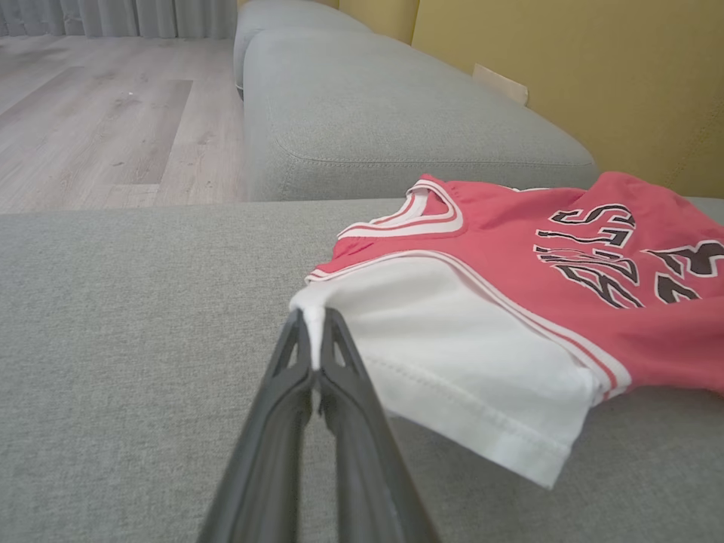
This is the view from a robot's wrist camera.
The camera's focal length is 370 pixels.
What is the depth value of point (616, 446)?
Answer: ~17.0cm
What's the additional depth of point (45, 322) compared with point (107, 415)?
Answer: ~3.3cm
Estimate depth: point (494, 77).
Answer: ~96.7cm
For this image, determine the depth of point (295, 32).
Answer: ~114.0cm
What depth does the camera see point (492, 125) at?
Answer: ~62.5cm
